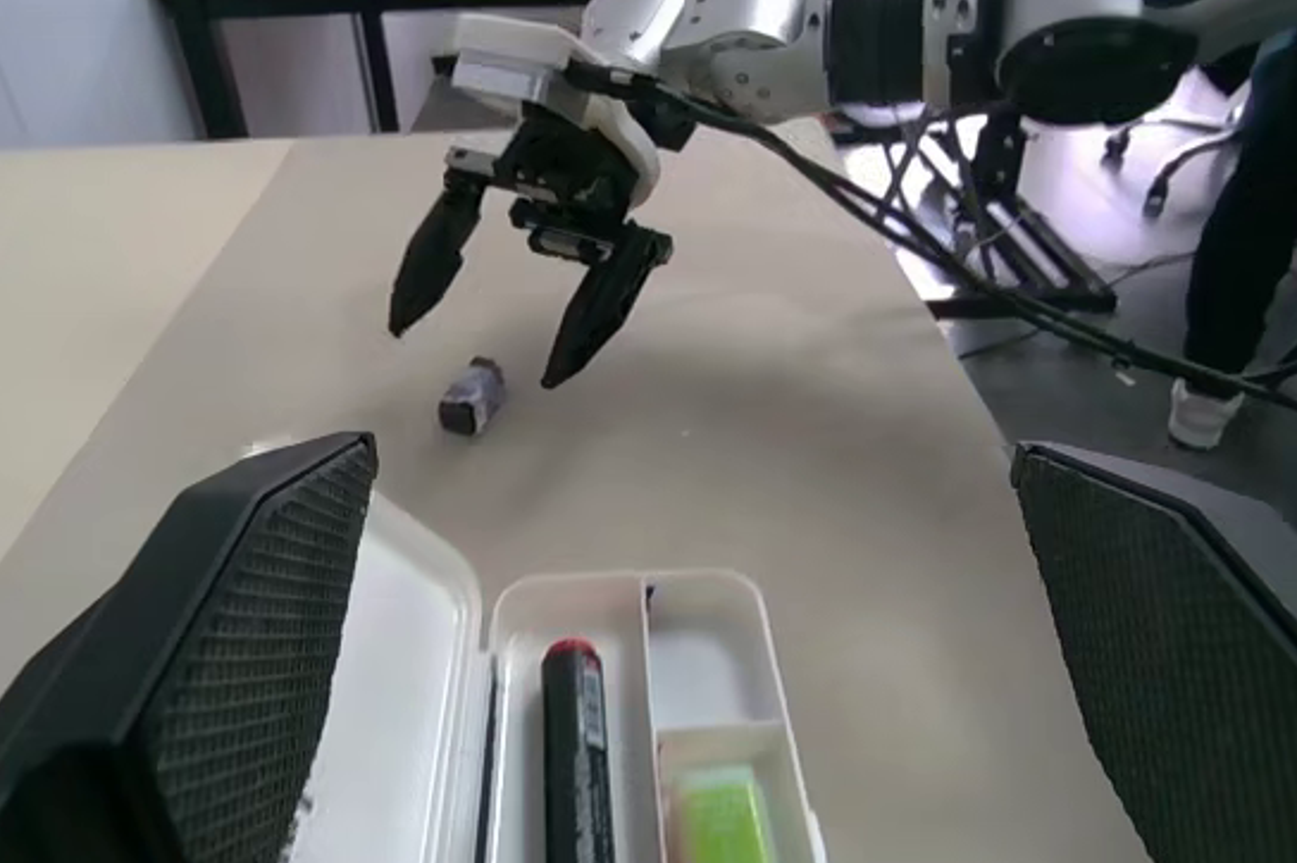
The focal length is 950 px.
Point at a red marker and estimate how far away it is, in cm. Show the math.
Position in the image: (578, 802)
Opposite edges: (546, 810), (608, 809)
Apparent size = sqrt((608 - 546)^2 + (810 - 809)^2) = 62 px
True size: about 1.6 cm
Depth = focal length * true size / apparent size = 950 * 1.6 / 62 = 24.5 cm
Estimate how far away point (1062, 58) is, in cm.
33.4
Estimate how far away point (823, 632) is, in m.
0.306
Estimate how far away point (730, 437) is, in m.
0.395
